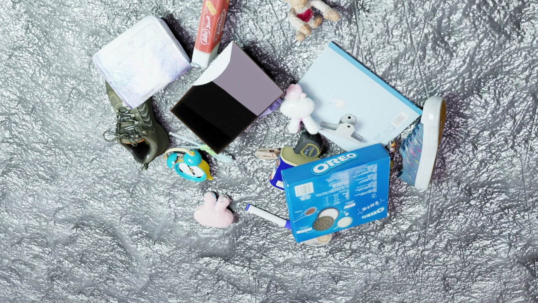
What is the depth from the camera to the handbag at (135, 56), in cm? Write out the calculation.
Opposite edges: (109, 84), (175, 37)
True size across the view ≈ 16.4 cm
Size in pixels = √((175 - 109)² + (84 - 37)²) = 81 px
Focal length ≈ 390 px
Depth = focal length · true size / size in pixels = 390 · 16.4 / 81 = 79.0 cm
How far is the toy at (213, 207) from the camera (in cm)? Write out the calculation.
Opposite edges: (193, 215), (233, 215)
True size across the view ≈ 10.9 cm
Size in pixels = 233 - 193 = 40 px
Depth = focal length · true size / size in pixels = 390 · 10.9 / 40 = 106.3 cm
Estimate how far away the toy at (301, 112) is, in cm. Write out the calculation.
Opposite edges: (290, 84), (298, 132)
True size across the view ≈ 10.4 cm
Size in pixels = √((298 - 290)² + (132 - 84)²) = 49 px
Depth = focal length · true size / size in pixels = 390 · 10.4 / 49 = 82.8 cm
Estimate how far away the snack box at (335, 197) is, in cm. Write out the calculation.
Opposite edges: (287, 207), (389, 178)
True size across the view ≈ 24.6 cm
Size in pixels = √((389 - 287)² + (207 - 178)²) = 106 px
Depth = focal length · true size / size in pixels = 390 · 24.6 / 106 = 90.5 cm
